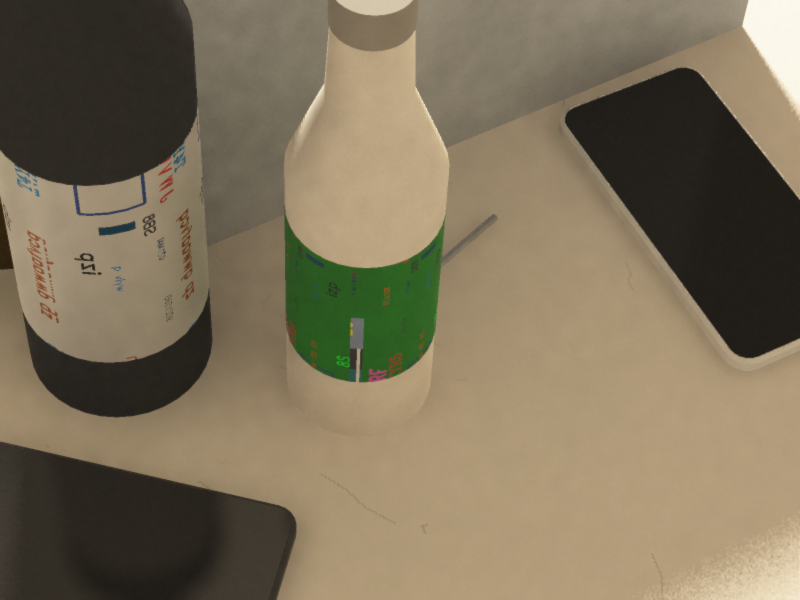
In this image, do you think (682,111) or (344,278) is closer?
(344,278)

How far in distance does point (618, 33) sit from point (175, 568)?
323 mm

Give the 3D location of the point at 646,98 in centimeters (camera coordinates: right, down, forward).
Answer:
(11.3, -9.2, 95.4)

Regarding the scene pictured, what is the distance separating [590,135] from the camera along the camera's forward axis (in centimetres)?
94.0

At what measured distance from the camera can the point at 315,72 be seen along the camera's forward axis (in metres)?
0.853

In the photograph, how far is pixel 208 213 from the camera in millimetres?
888

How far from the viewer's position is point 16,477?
824mm

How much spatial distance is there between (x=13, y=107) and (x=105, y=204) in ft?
0.173

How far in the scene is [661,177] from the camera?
0.927 metres

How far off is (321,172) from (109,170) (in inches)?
2.91

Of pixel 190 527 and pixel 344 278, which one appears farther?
pixel 190 527

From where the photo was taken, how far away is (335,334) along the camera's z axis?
79.5cm

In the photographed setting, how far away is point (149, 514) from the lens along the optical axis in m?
0.817

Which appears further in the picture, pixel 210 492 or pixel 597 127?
pixel 597 127

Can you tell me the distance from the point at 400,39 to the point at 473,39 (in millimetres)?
209

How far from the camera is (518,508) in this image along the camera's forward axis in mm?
834

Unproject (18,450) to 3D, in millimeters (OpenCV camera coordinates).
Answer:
(-152, 60, 832)
